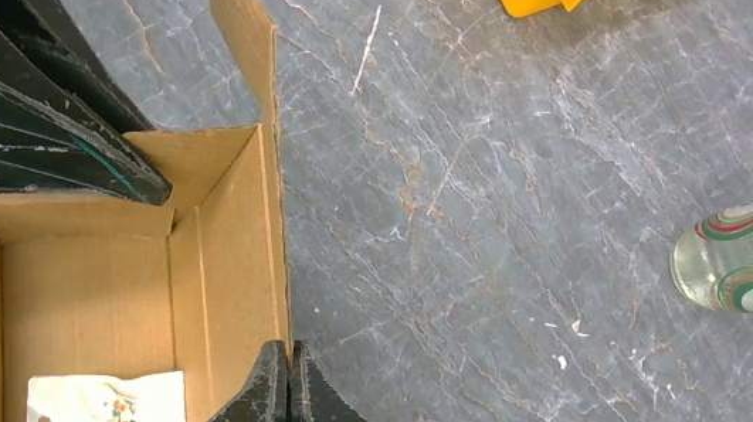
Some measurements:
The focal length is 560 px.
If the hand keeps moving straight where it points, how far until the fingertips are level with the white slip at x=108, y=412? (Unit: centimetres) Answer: 4.6 cm
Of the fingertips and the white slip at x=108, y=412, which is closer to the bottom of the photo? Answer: the white slip at x=108, y=412
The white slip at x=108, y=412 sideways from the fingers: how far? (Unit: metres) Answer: left by 0.090 m
